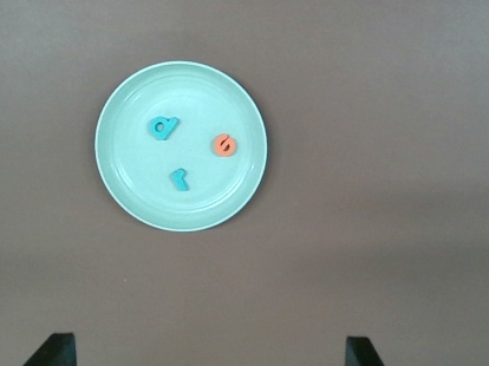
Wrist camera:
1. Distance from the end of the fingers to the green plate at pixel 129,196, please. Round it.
16 inches
